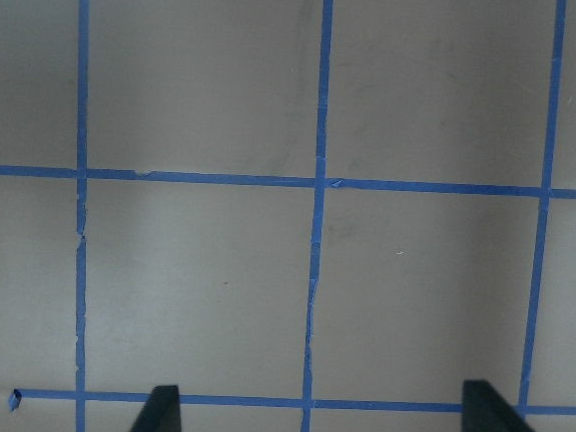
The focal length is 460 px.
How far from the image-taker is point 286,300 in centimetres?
48.7

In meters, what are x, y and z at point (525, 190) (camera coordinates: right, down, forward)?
(0.246, -0.026, 0.484)

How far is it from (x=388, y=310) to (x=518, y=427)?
0.382 m

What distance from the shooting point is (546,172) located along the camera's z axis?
0.483 metres

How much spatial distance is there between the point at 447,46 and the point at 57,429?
1.880 ft

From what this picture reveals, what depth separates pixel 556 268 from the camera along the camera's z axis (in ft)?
1.614

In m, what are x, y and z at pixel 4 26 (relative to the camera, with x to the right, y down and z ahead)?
(-0.280, -0.187, 0.456)

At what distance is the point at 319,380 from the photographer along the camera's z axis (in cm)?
49.5

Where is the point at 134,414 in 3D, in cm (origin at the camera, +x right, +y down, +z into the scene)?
(-16.6, 21.4, 49.3)

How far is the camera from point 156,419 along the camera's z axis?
0.122 metres

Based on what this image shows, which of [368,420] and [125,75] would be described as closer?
[125,75]

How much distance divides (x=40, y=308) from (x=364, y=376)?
351 mm

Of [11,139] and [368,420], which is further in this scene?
[368,420]

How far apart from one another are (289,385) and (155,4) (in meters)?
0.413

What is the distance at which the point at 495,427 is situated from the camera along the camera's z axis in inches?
4.78

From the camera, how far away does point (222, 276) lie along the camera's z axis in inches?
19.01

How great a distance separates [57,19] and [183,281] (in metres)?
0.288

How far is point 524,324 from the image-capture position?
0.496m

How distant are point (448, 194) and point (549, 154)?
11.1 cm

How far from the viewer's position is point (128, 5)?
1.502 ft
